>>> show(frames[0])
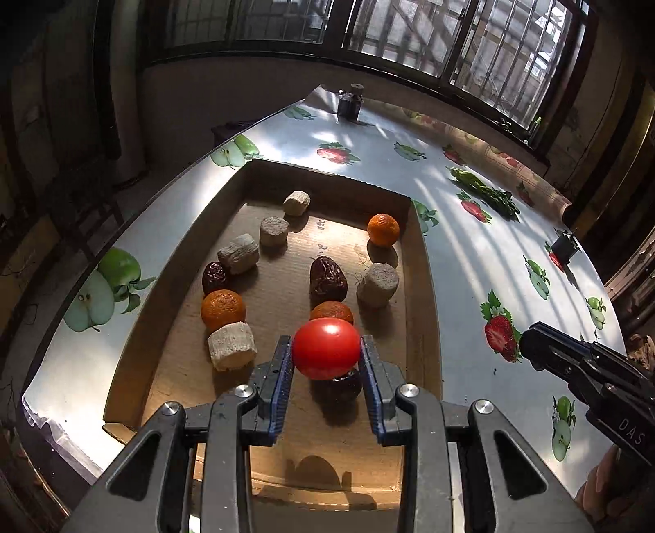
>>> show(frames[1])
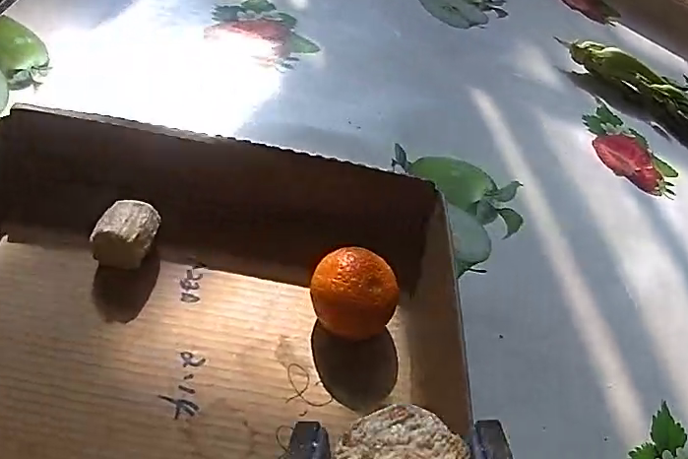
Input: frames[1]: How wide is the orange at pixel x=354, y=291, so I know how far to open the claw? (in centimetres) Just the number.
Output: 3.4
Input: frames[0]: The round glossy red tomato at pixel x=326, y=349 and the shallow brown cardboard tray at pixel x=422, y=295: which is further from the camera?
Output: shallow brown cardboard tray
